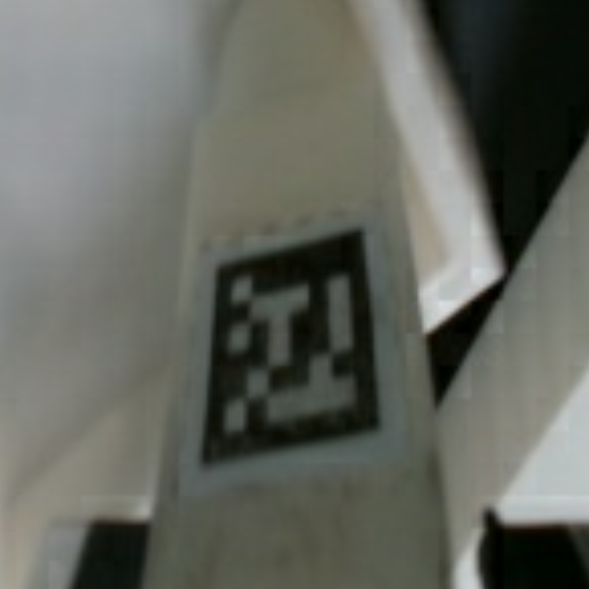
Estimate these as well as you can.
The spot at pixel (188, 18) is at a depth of 0.13 m.
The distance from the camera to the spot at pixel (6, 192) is 0.14 m.
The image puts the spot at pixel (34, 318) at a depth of 0.15 m.
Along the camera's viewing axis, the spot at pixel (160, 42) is 0.14 m out.
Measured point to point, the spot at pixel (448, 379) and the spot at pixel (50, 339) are 0.10 m apart.
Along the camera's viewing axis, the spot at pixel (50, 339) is 0.15 m out.
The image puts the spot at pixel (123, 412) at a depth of 0.18 m.
